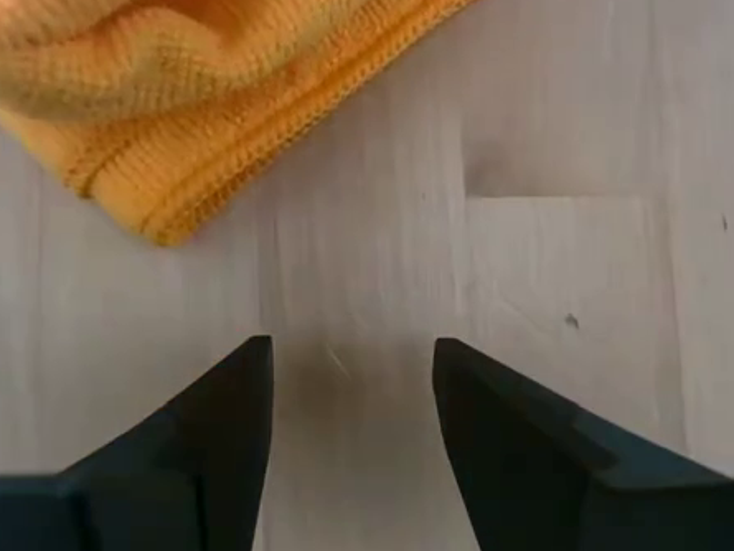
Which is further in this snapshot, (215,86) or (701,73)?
(701,73)

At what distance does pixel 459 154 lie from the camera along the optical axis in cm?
12.9

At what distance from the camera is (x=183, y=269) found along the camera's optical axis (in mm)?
120

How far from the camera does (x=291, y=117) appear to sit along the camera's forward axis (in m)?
0.114

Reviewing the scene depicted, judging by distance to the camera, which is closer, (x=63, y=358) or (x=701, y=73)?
(x=63, y=358)

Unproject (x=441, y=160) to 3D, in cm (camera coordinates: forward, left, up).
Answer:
(12.9, -1.7, 2.7)

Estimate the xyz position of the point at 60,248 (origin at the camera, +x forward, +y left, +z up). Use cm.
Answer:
(11.6, 7.0, 0.6)

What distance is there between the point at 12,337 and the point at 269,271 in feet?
0.199

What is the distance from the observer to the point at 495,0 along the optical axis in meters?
0.132

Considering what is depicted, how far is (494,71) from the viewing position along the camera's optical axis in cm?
13.1

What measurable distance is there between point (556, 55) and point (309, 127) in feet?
0.205

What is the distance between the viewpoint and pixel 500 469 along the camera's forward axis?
0.265 ft

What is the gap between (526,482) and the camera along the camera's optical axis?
0.074m

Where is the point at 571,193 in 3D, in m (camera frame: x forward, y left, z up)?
(0.132, -0.048, 0.019)

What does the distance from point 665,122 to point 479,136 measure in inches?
1.81

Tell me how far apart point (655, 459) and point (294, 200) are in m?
0.086

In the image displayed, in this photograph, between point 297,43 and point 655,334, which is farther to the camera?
point 655,334

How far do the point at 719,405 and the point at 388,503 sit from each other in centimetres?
8.2

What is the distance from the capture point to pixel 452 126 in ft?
0.424

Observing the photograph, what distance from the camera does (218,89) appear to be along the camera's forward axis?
0.102 meters

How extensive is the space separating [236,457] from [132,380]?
0.059 meters
